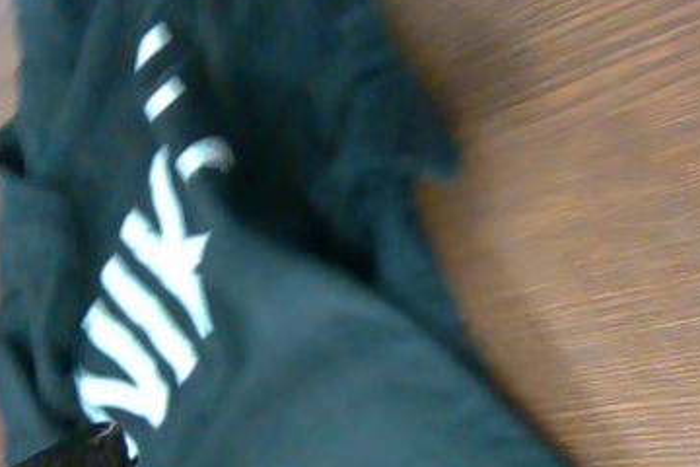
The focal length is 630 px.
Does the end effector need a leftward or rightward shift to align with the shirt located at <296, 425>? Left
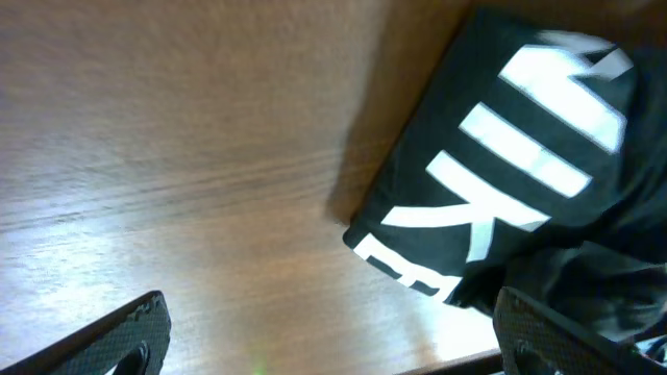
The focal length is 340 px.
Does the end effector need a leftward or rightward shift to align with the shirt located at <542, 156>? Right
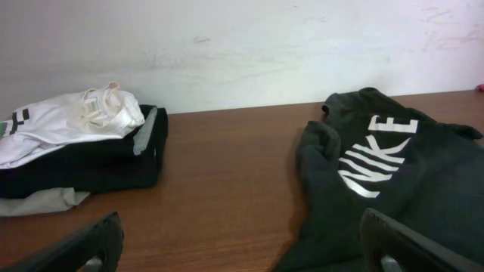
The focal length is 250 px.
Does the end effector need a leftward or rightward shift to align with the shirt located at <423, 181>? Right
